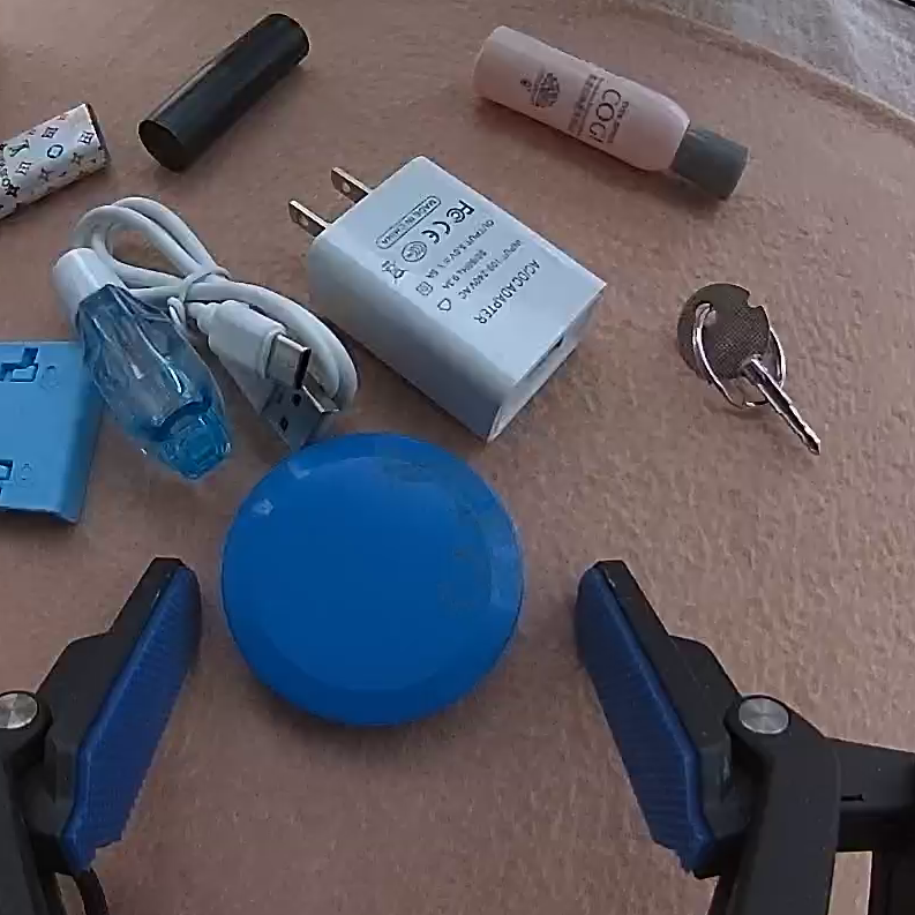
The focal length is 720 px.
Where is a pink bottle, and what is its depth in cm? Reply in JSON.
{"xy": [602, 122], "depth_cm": 15.8}
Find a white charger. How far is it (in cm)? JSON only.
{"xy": [452, 290], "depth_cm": 12.4}
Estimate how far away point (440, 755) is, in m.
0.110
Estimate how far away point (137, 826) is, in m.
0.103
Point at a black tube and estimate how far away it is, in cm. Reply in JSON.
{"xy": [227, 88], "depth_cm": 16.5}
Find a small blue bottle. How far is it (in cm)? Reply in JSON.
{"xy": [152, 382], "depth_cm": 11.3}
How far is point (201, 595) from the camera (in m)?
0.122
